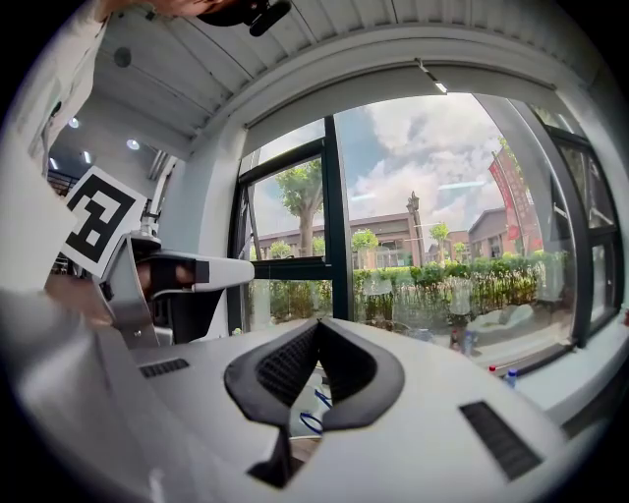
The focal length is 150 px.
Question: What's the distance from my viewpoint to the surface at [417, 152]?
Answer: 66.2 centimetres

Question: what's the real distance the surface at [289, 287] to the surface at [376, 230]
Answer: 70.7 centimetres

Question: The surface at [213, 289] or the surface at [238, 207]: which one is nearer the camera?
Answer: the surface at [213, 289]

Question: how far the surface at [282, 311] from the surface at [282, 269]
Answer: 40.5 centimetres

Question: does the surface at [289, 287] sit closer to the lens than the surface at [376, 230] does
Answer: no

